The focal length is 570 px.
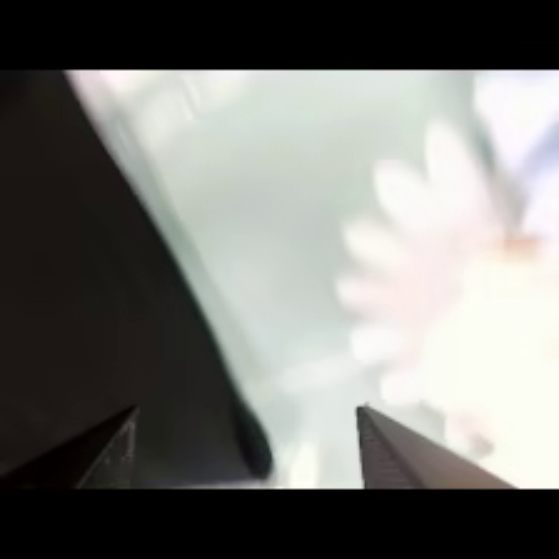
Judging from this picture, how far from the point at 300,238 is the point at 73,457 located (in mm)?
131

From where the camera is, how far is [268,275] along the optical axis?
25.0 centimetres

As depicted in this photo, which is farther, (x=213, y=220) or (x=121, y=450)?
(x=213, y=220)

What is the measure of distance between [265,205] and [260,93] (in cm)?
4.4

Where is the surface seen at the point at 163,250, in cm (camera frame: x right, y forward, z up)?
(-3.7, 26.9, 2.8)

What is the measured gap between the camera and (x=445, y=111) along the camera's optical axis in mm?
197

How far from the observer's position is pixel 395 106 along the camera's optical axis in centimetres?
20.2

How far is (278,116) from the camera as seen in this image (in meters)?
0.222

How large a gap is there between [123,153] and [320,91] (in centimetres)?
9.5

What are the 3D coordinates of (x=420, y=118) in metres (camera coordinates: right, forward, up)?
(0.062, 0.200, 0.067)

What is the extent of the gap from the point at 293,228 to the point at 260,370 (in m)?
0.075

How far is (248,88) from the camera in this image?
0.224 metres

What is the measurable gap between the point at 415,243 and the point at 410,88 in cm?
5.6

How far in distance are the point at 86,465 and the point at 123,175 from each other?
0.509 ft

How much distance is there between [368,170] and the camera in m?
0.214

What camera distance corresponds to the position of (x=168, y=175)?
252 millimetres

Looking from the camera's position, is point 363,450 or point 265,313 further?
point 265,313

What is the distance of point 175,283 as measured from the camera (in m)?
0.274

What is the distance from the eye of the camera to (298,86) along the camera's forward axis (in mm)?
215

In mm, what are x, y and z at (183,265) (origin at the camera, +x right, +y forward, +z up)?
(-28, 268, 21)
